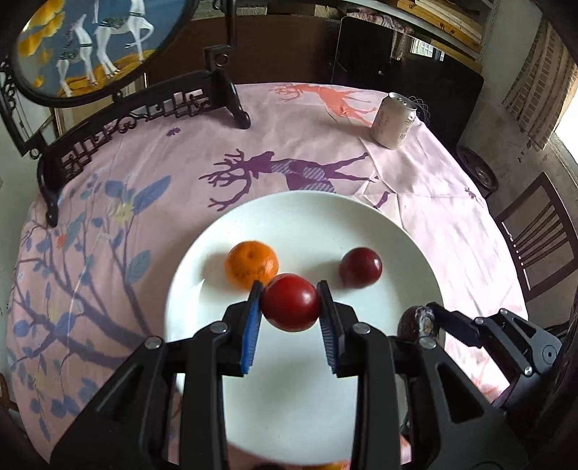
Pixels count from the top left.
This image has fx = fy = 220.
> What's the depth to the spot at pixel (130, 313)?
17.1 cm from the camera.
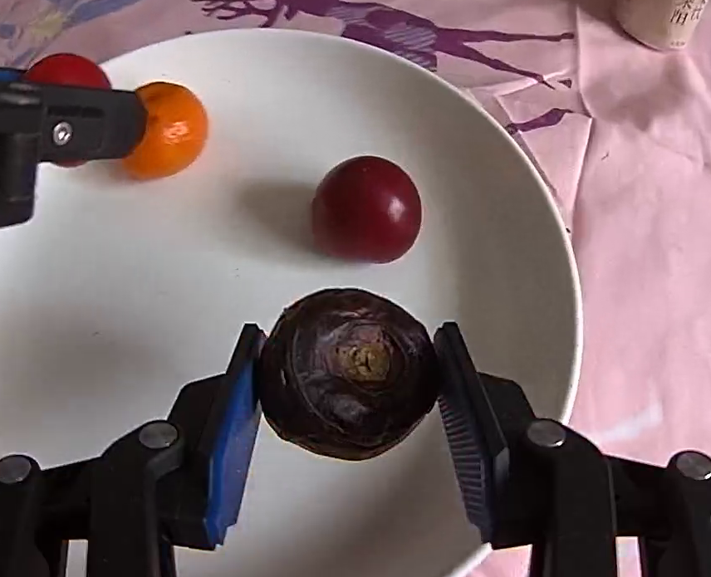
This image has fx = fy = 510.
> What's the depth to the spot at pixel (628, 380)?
18.0 cm from the camera.
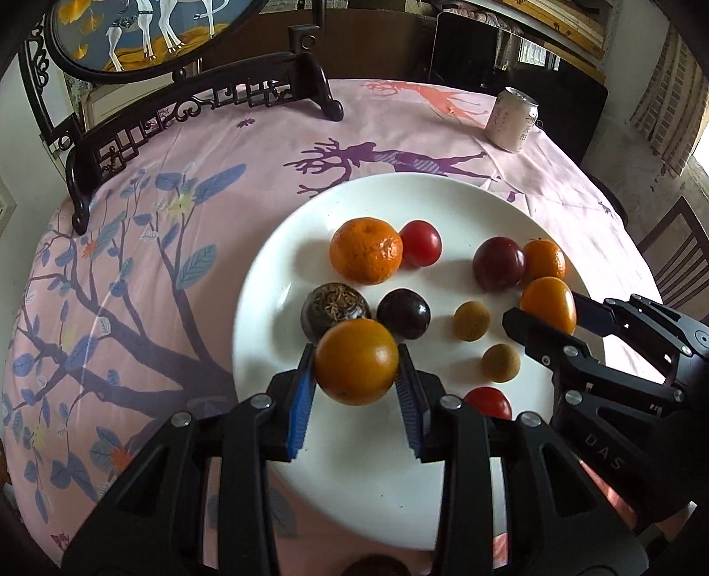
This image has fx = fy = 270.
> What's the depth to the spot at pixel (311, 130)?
29.8 cm from the camera.
